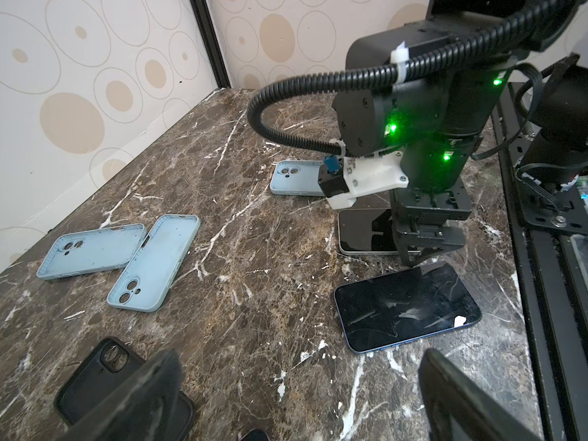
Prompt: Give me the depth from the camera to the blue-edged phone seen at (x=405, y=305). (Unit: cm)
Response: 26.9

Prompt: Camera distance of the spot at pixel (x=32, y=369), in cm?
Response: 29.7

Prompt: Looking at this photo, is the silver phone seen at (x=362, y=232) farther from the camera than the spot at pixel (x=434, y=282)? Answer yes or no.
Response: Yes

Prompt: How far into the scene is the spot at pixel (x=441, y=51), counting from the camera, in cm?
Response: 13.9

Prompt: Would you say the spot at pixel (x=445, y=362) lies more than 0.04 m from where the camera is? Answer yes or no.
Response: Yes

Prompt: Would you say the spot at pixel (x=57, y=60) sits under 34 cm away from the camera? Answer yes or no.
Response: No

